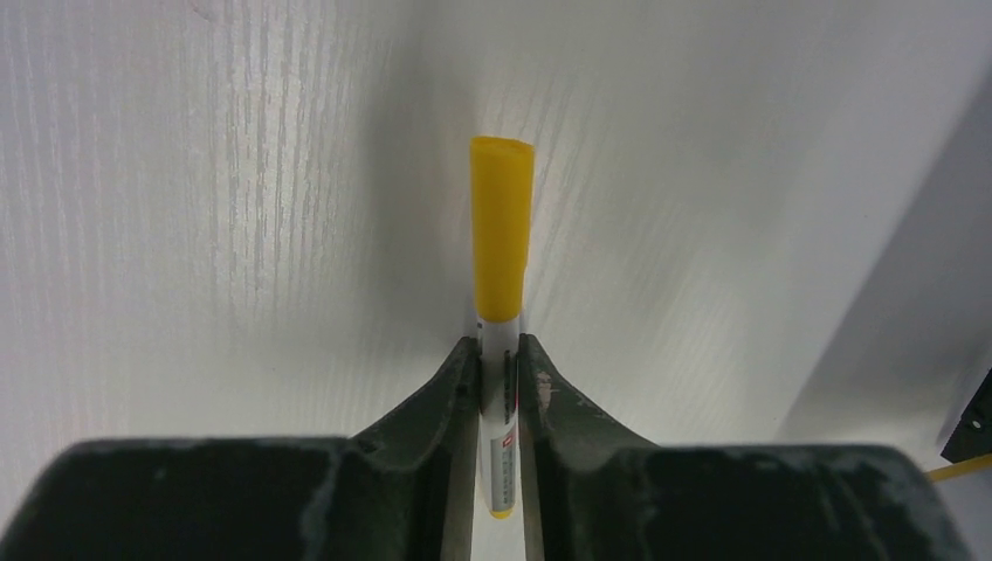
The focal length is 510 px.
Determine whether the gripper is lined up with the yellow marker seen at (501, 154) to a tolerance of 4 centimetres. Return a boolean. False
